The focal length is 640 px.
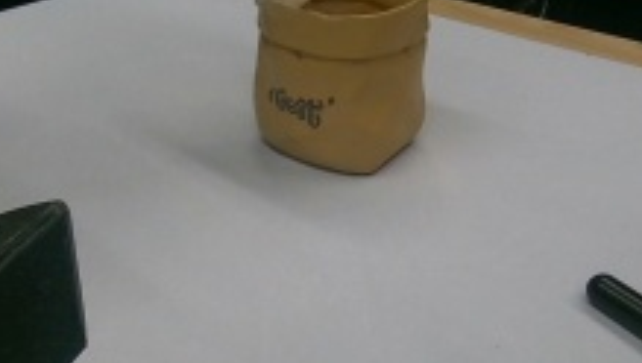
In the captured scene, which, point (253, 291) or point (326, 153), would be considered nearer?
point (253, 291)

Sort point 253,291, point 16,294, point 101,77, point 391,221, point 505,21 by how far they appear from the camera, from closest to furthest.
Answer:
point 16,294
point 253,291
point 391,221
point 101,77
point 505,21

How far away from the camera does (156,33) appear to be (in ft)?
1.543

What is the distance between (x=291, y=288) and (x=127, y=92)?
204 mm

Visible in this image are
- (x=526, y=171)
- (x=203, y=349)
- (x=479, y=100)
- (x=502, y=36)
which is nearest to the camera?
(x=203, y=349)

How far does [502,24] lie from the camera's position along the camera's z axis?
516 millimetres

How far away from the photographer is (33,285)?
0.076m

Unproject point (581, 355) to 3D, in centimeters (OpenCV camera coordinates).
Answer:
(8.6, 5.8, 20.5)

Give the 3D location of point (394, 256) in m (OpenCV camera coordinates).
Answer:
(0.029, 0.030, 0.252)

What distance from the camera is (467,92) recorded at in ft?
1.226

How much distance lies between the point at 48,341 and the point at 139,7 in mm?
484

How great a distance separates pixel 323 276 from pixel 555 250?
0.305ft

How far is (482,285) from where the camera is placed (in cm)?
23.6

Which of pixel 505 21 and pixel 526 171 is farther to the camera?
pixel 505 21

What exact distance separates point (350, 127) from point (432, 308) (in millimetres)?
95

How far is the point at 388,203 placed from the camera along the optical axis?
11.11 inches

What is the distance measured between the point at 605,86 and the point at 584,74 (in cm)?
1.8

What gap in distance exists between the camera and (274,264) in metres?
0.251

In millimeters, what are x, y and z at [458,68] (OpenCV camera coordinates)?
(87, -71, 403)

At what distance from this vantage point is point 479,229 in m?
0.265

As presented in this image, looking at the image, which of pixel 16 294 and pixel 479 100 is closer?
pixel 16 294

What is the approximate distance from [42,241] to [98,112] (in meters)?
0.305

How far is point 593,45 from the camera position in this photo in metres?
0.475
